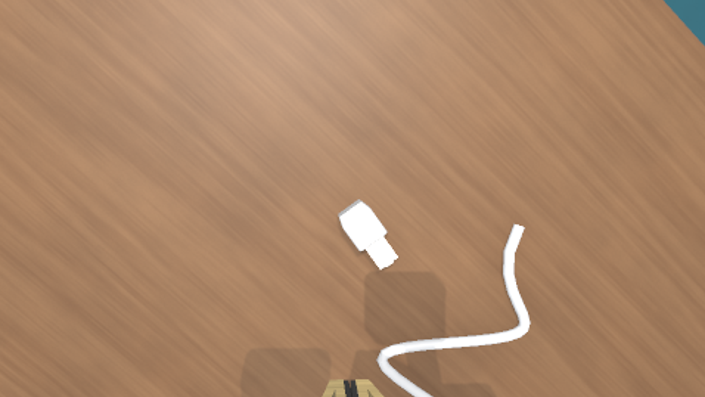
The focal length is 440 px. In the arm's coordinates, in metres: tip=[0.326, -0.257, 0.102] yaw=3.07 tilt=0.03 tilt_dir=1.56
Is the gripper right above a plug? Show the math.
Plug: at (367, 233)
Going straight down, the gripper lands at: (334, 289)
Error right in the image ≈ 0.018 m
Error up in the image ≈ 0.034 m
Image right, in the arm's axes = (cos(yaw), sin(yaw)) = (cos(3.07), sin(3.07)) = (-0.997, 0.072)
Image up, in the arm's axes = (-sin(yaw), cos(yaw)) = (-0.072, -0.997)
Move = error right × image right + error up × image up = 0.018 × (-0.997, 0.072) + 0.034 × (-0.072, -0.997) = (-0.020, -0.033) m
Goal = tip + move = (0.326, -0.257) + (-0.020, -0.033) = (0.306, -0.290) m
Distance to move = √((-0.020)² + (-0.033)²) = 0.039 m
Lined up (within 0.02 m)? 0.039 ≥ 0.02, so no
